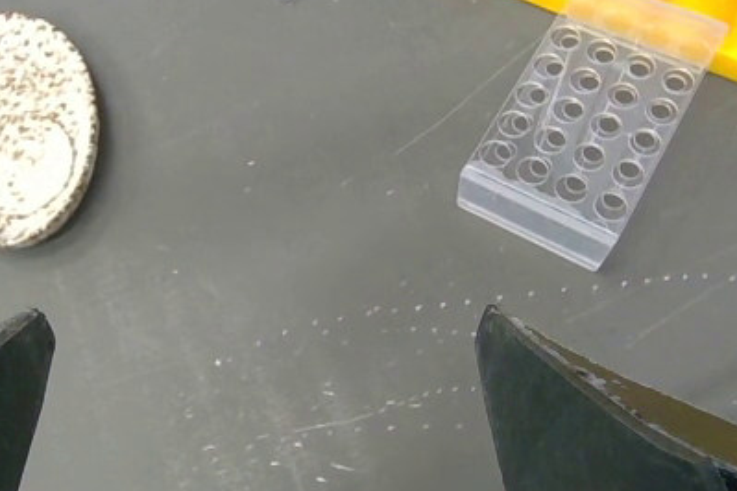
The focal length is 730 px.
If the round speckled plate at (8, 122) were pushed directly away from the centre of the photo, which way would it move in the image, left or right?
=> left
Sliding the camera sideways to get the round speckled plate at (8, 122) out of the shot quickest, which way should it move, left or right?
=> right
